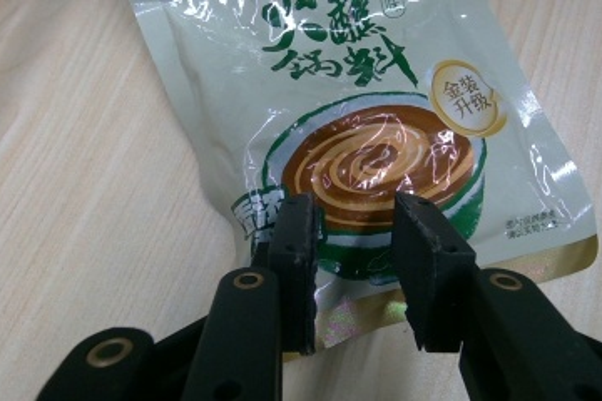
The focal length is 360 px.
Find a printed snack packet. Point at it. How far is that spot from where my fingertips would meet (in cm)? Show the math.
Where the fingertips would meet: pixel (355, 221), depth ≈ 11.2 cm
Printed snack packet: pixel (350, 101), depth ≈ 11.0 cm
Forward = object depth - fingertip depth = 11.0 - 11.2 = -0.2 cm
Right of the fingertips ≈ -0.2 cm
Down from the fingertips ≈ -3.7 cm
Total distance = √(forward² + right² + down²) = √((-0.2)² + (-0.2)² + (-3.7)²) = 3.7 cm
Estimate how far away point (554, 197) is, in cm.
11.1
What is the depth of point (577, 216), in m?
0.110
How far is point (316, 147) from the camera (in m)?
0.103
